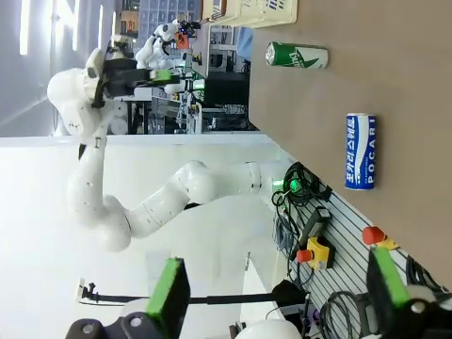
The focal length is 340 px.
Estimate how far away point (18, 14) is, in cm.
255.4
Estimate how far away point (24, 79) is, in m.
2.843
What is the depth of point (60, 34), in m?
3.897
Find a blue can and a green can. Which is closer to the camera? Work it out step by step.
Blue can: pixel (361, 125), depth ≈ 56.1 cm
Green can: pixel (282, 55), depth ≈ 71.2 cm
Depths: 56.1 < 71.2
Closer to the camera: blue can
